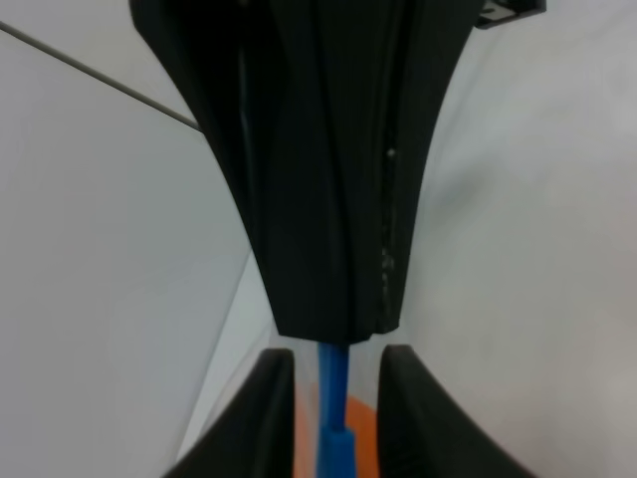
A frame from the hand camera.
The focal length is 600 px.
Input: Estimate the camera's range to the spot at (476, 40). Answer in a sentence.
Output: In this image, the depth of the spot at (476, 40) is roughly 388 millimetres.
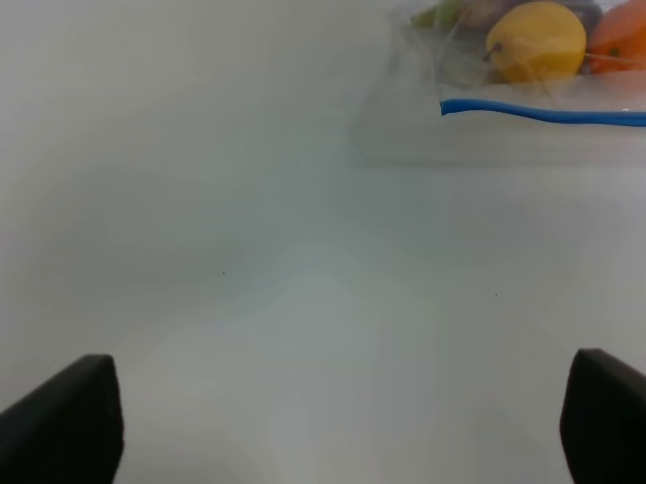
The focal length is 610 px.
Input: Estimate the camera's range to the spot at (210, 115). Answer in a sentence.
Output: In this image, the depth of the spot at (210, 115) is roughly 528 millimetres.
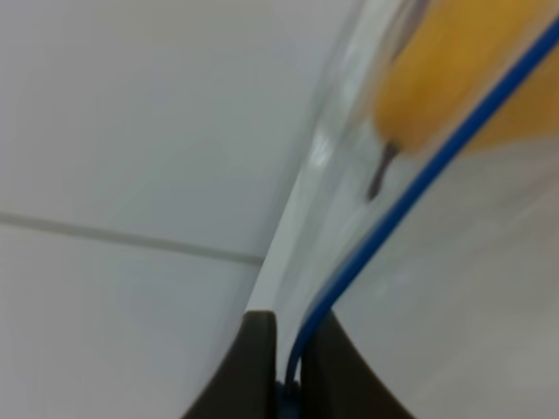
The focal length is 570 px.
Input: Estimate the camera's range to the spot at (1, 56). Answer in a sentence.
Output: In this image, the depth of the spot at (1, 56) is roughly 303 millimetres.
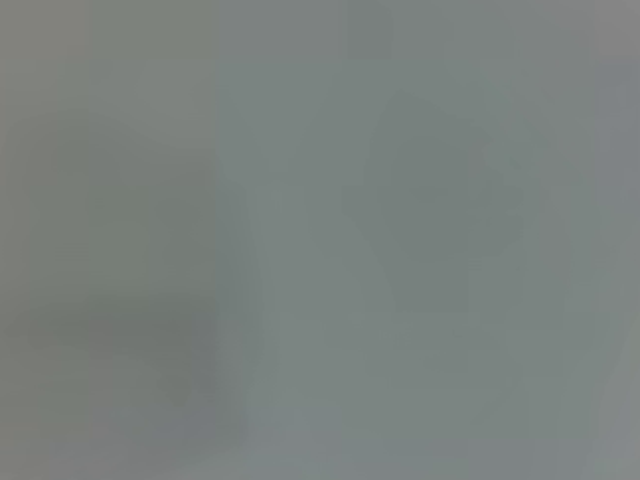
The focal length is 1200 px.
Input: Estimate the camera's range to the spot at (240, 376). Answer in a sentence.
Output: In this image, the depth of the spot at (240, 376) is roughly 174 millimetres.
